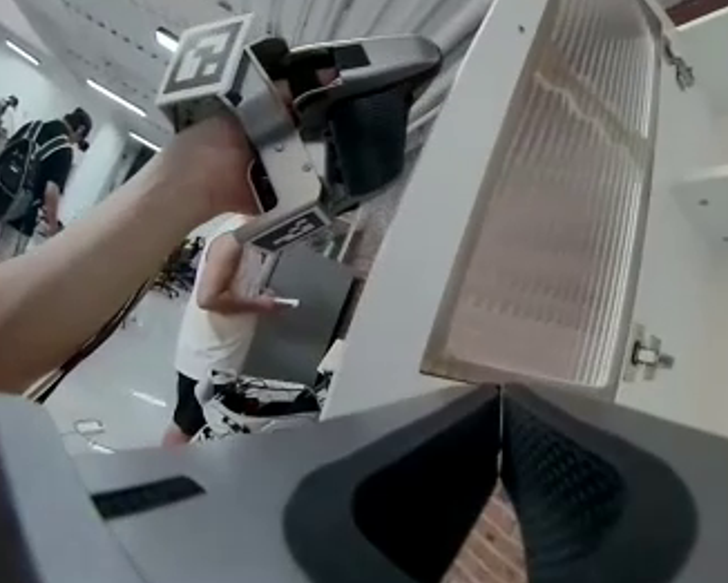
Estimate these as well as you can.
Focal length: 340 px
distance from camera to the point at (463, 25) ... 109.2 cm.
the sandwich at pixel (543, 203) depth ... Not found.
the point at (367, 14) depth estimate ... 174.6 cm.
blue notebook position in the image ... Not visible.
